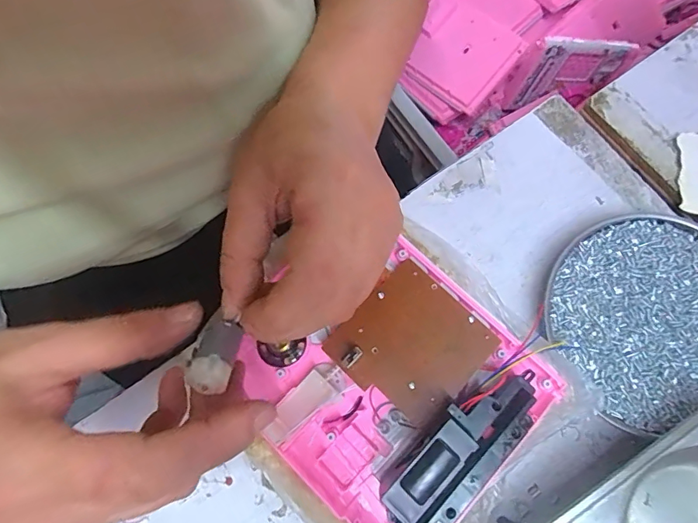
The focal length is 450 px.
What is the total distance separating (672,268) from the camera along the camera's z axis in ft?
0.890

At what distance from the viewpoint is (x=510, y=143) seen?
329mm

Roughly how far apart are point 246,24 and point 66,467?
0.636ft

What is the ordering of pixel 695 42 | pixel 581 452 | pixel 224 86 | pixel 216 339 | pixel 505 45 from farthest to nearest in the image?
1. pixel 505 45
2. pixel 695 42
3. pixel 581 452
4. pixel 224 86
5. pixel 216 339

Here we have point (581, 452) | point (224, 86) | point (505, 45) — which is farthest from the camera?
point (505, 45)

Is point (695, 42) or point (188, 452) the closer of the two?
point (188, 452)

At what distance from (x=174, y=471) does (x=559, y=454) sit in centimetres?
22.4

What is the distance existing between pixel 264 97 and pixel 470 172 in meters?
0.157

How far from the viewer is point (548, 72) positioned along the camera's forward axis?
63.3 cm

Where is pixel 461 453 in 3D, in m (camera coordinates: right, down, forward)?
(0.053, 0.090, 0.208)

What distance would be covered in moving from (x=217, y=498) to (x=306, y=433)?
7.8 centimetres

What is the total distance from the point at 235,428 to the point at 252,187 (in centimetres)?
9.7

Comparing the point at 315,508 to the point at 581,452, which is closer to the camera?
the point at 315,508

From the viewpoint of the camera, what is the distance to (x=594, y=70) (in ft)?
2.074

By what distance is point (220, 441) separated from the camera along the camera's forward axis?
159 millimetres

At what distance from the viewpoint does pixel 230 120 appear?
242 millimetres

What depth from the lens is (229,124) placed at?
0.244 metres

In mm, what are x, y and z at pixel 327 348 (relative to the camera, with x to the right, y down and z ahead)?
(-12, 50, 261)

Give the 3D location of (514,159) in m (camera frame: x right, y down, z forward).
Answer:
(0.123, -0.076, 0.325)

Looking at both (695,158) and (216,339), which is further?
(695,158)

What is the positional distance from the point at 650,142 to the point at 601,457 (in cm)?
21.8

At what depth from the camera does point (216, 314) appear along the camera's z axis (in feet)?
0.647

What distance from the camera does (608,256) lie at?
0.915ft
